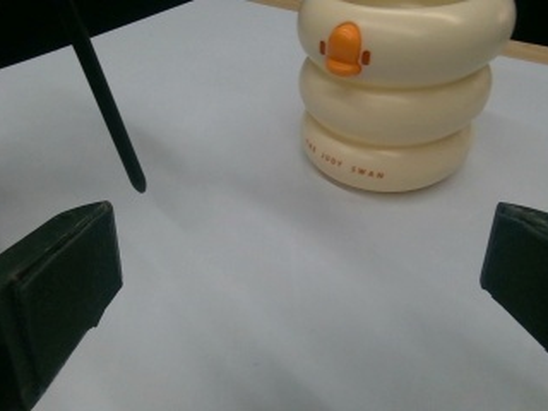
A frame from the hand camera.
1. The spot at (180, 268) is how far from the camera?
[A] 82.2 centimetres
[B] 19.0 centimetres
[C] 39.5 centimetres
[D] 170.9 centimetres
B
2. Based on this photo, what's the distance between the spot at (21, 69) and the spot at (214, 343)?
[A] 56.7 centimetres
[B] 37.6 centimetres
B
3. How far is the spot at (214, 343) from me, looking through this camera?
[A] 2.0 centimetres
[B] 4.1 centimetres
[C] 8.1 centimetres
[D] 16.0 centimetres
D
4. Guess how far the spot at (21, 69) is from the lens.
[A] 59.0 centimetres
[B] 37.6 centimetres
B
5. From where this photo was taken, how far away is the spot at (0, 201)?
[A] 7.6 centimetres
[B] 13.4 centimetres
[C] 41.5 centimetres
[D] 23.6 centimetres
D
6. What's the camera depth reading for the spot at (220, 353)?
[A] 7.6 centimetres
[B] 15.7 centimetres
B
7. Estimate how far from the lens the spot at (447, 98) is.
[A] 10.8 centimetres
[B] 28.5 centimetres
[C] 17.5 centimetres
C
